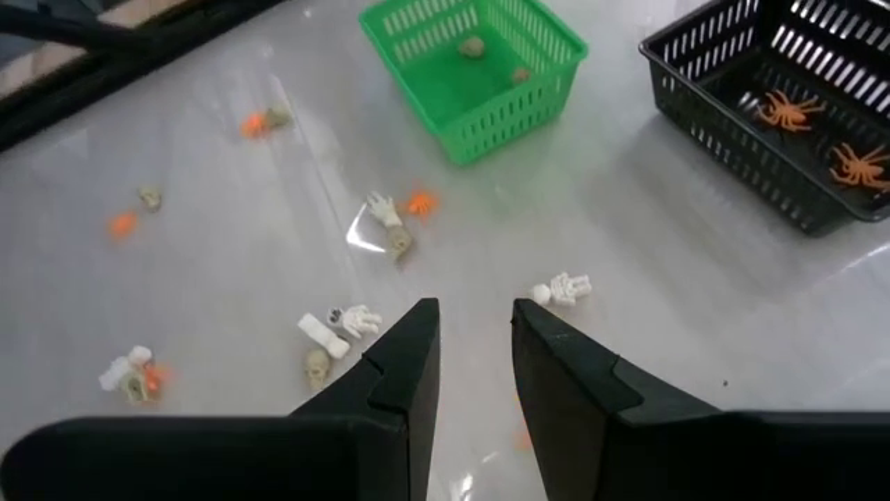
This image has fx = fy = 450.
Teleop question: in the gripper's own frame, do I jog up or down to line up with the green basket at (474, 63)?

up

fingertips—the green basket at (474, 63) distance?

31.9 centimetres

